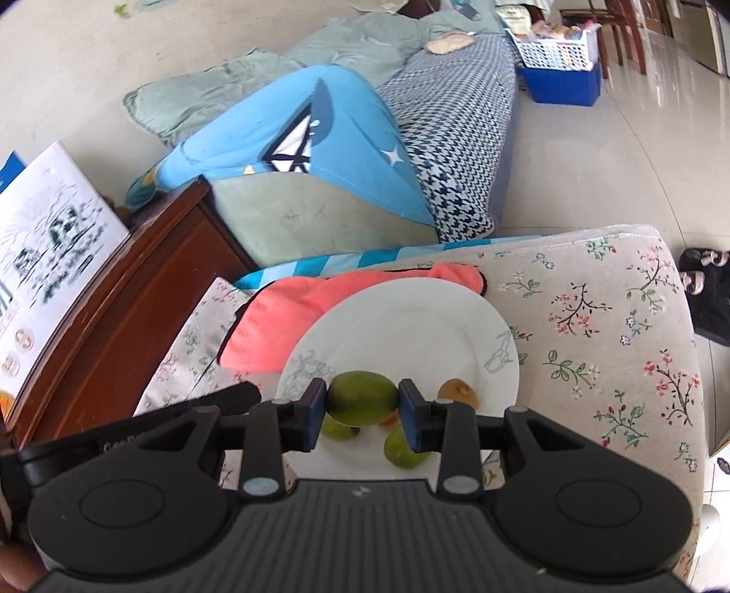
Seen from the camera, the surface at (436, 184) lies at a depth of 42.8 cm.
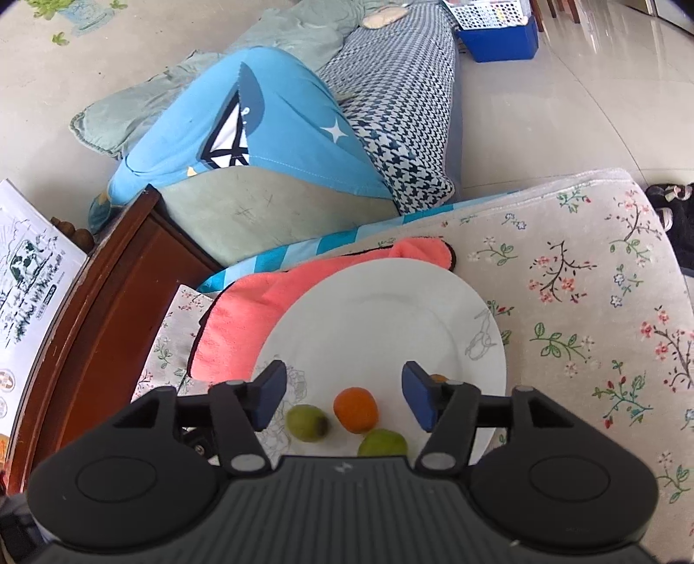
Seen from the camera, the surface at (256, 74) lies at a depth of 24.0 cm.
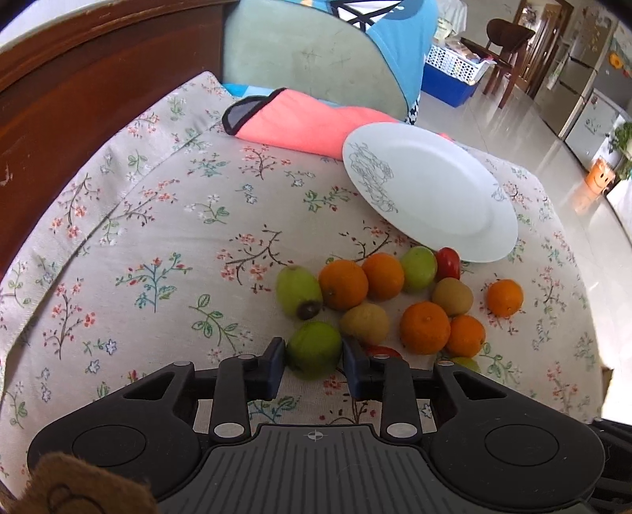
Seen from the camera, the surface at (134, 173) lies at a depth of 23.5 cm.
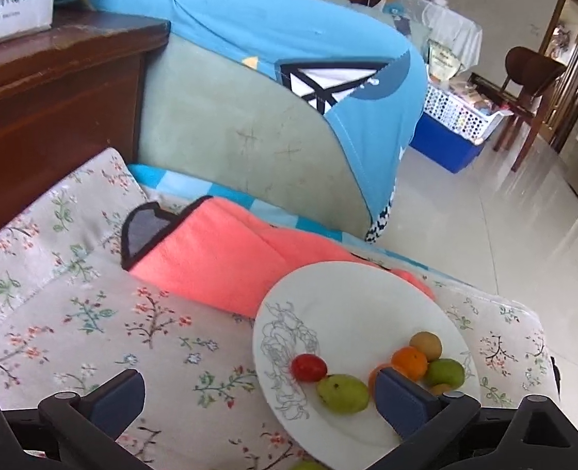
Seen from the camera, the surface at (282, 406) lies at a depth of 23.1 cm.
